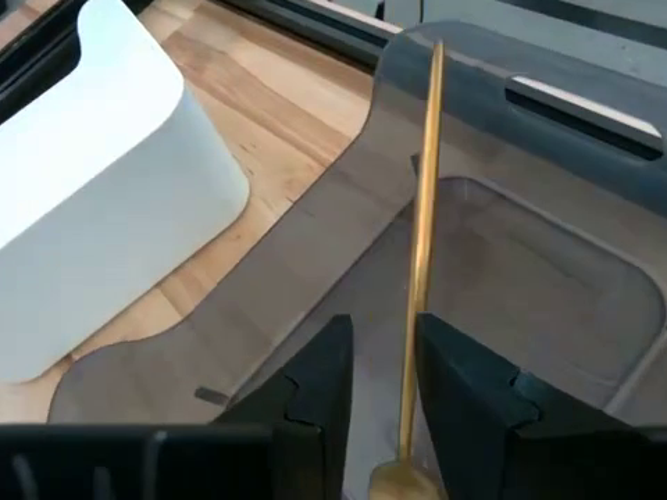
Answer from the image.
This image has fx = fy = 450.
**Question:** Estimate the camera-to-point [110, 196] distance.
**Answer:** 0.197 metres.

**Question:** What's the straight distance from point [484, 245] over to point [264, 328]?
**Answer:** 0.112 metres.

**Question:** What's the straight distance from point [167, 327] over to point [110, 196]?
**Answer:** 0.078 metres.

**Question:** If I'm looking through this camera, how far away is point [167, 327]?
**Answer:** 0.241 metres.

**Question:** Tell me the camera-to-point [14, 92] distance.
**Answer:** 0.376 metres.

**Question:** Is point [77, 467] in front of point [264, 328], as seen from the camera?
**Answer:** Yes.

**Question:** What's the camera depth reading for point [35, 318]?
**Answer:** 0.220 metres.

